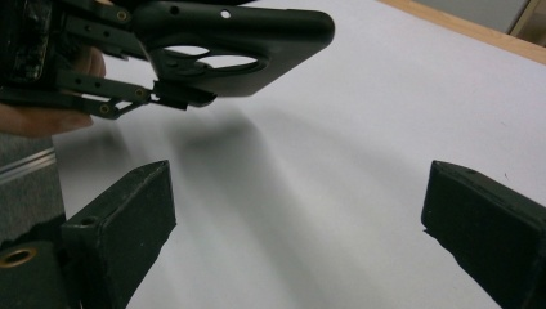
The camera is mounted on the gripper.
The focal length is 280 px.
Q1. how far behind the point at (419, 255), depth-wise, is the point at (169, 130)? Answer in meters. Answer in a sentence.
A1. Along the viewing axis, the point at (169, 130) lies beyond the point at (419, 255) by 0.087m.

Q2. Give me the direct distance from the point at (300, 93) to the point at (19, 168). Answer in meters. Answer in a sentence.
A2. As the crow flies, the point at (300, 93) to the point at (19, 168) is 1.293m.

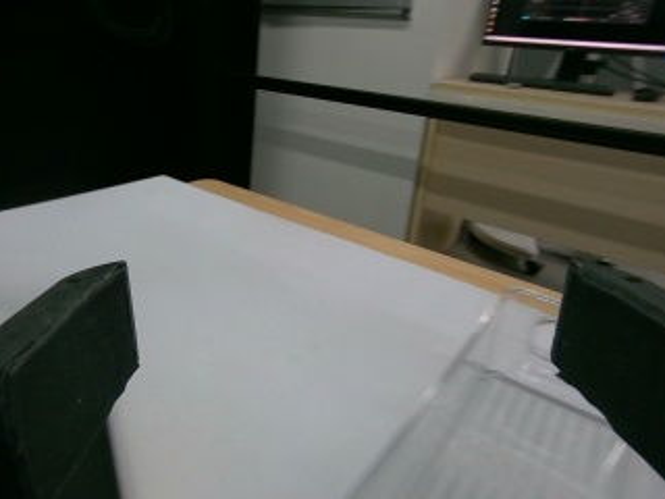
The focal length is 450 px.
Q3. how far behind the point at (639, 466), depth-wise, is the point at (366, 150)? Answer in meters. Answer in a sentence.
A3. Along the viewing axis, the point at (366, 150) lies beyond the point at (639, 466) by 1.370m.

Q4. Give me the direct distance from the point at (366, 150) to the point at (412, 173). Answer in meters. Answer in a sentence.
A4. As the crow flies, the point at (366, 150) to the point at (412, 173) is 0.191m.

